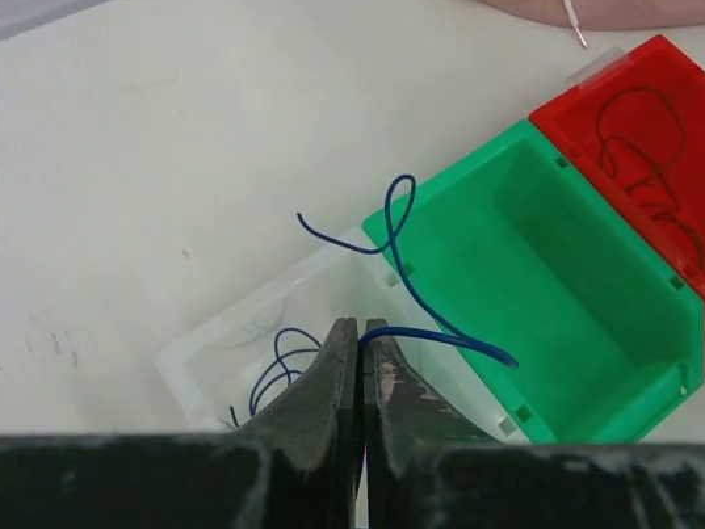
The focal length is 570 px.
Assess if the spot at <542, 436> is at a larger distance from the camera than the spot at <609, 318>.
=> No
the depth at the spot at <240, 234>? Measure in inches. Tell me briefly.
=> I'd say 14.8 in.
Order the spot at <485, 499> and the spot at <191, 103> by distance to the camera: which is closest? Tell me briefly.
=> I'd say the spot at <485, 499>.
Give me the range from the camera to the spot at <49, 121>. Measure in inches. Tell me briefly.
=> Approximately 15.9 in.
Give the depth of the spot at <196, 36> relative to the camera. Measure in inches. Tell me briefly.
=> Looks like 17.2 in.
